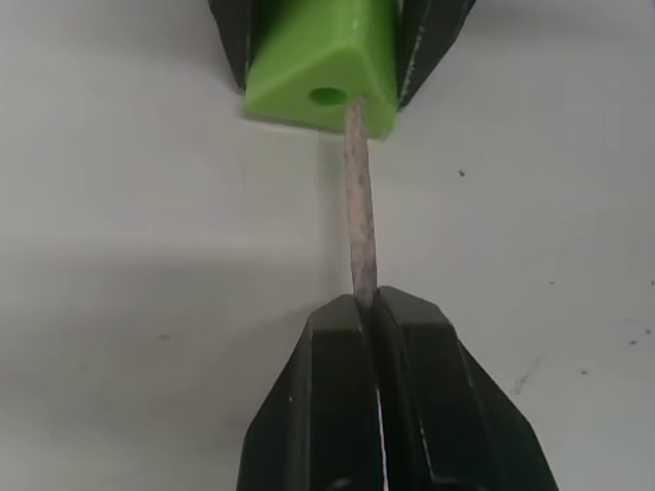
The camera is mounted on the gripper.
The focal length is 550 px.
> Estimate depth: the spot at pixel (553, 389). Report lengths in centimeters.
~11.4 cm
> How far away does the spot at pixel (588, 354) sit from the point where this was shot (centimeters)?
~11.6 cm
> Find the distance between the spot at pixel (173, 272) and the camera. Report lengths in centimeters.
~10.5 cm
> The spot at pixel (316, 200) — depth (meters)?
~0.113 m
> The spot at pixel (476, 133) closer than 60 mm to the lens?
no
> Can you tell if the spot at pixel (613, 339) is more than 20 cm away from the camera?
no
